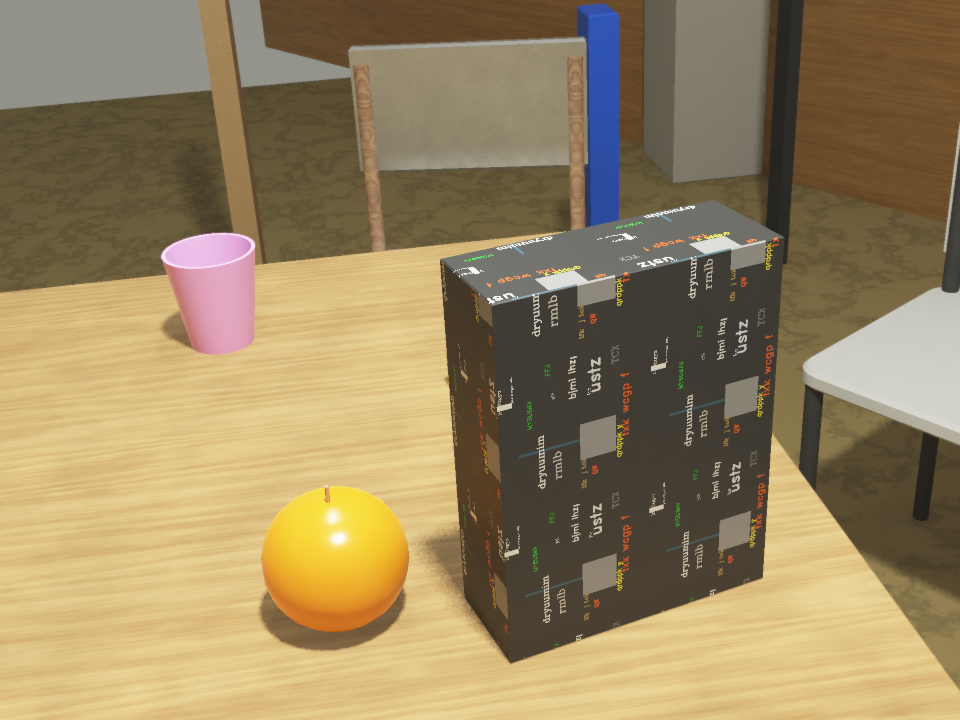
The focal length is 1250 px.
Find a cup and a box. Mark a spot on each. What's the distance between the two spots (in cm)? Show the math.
Cup: pixel (214, 290), depth ≈ 99.6 cm
Box: pixel (611, 419), depth ≈ 63.4 cm
Offset in the image plane ≈ 29.2 cm
Depth offset = 99.6 - 63.4 = 36.2 cm
Straight-line distance = √(offset in the image plane² + depth offset²) = √(29.2² + 36.2²) = 46.5 cm
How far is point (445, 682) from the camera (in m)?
0.665
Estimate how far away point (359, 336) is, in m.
1.047
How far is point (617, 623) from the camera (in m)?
0.696
